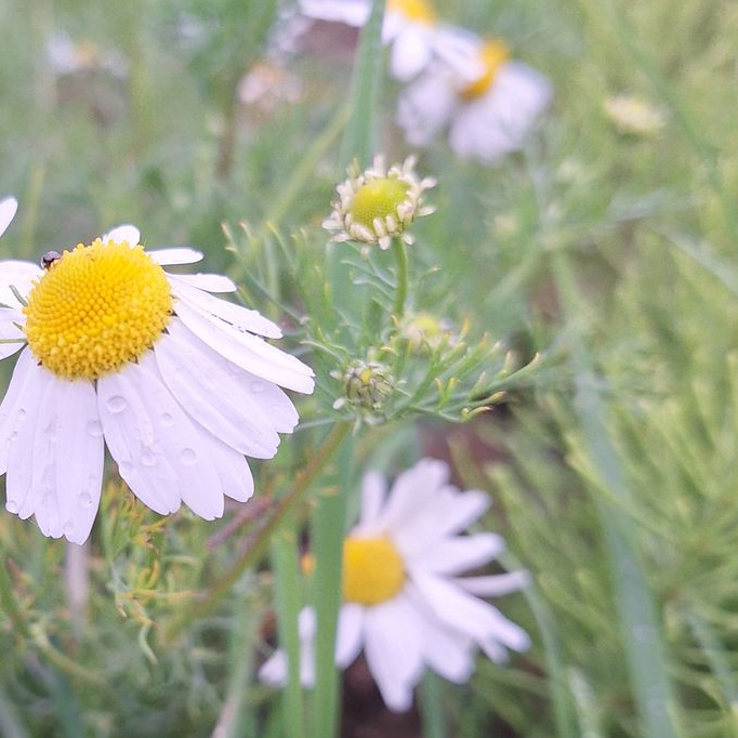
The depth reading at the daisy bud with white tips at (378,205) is 16.2 centimeters.
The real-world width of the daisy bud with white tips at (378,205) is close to 1.1 centimeters.
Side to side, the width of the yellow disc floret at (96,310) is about 1.4 centimeters.
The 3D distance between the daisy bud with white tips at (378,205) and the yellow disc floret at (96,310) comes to 3.0 centimeters.
